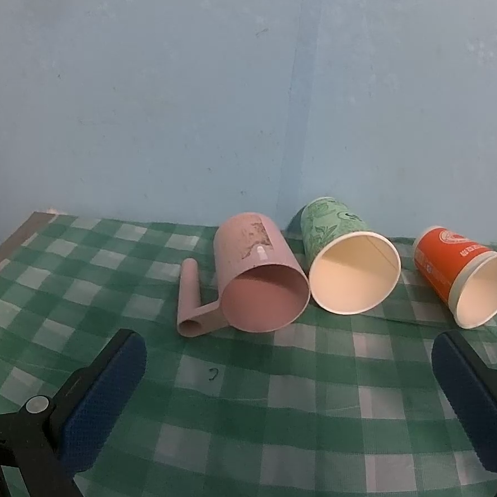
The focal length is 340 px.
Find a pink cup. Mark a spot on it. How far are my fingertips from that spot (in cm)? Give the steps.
Where the fingertips would meet: pixel (287, 320), depth ≈ 13.1 cm
Pink cup: pixel (262, 283), depth ≈ 31.3 cm
Forward = object depth − fingertip depth = 31.3 − 13.1 = 18.2 cm
Right of the fingertips ≈ -2.3 cm
Down from the fingertips ≈ 1.4 cm
Total distance = √(forward² + right² + down²) = √(18.2² + (-2.3)² + 1.4²) = 18.4 cm
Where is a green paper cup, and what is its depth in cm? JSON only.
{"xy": [352, 263], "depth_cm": 34.8}
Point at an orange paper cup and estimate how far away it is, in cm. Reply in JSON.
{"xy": [452, 258], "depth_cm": 31.9}
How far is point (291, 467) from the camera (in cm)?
18.1
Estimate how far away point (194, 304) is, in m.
0.280
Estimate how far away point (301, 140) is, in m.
0.386
